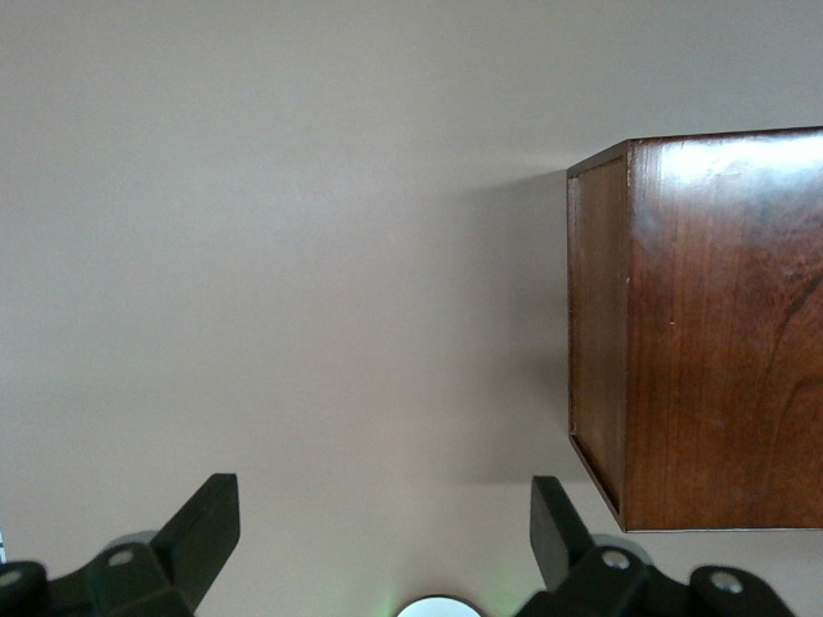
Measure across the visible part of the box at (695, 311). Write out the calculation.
Real span ≈ 33.8 cm
Opposite edges: (695, 136), (695, 528)
Span in pixels = 528 - 136 = 392 px
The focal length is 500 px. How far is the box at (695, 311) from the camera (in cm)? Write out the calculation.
Depth = focal length · real span / span in pixels = 500 · 33.8 / 392 = 43.1 cm
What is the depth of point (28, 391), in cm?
69.6
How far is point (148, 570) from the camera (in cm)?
10.3
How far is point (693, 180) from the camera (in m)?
0.40
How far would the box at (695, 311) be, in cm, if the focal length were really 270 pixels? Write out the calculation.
Depth = focal length · real span / span in pixels = 270 · 33.8 / 392 = 23.3 cm
